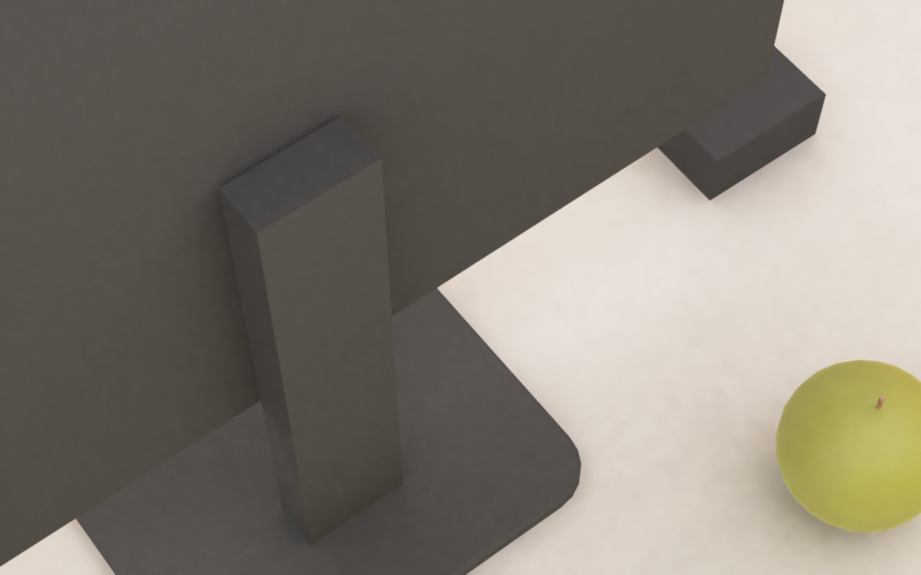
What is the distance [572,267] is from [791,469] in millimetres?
179

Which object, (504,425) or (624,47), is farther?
(504,425)

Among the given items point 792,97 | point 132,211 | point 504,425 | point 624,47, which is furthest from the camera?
point 792,97

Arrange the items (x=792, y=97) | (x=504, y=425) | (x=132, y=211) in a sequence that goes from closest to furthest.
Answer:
(x=132, y=211) < (x=504, y=425) < (x=792, y=97)

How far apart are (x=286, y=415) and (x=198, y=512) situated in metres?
0.143

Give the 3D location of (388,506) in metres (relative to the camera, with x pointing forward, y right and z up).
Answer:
(0.891, -0.035, -0.107)

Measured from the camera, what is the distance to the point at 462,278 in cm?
97.4

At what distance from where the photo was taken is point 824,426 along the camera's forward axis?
84.6 cm

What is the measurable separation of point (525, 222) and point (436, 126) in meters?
0.123

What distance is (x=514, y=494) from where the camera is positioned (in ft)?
2.934

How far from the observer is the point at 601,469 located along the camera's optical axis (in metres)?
0.913

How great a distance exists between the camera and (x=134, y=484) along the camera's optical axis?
898 millimetres

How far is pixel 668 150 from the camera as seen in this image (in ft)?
3.313

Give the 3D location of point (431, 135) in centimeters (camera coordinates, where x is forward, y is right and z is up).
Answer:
(73.4, -1.2, 6.1)

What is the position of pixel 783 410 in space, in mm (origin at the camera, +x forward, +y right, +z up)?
(879, 156, -60)

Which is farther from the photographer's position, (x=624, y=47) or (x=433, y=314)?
(x=433, y=314)

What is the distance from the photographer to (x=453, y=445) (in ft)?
2.981

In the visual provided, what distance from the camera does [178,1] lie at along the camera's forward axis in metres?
0.578

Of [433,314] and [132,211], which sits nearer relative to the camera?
[132,211]

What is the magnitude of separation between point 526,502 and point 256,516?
5.20 inches

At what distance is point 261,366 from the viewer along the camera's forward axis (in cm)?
76.0

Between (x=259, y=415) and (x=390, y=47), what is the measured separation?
301 mm

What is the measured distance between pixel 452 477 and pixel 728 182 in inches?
9.25
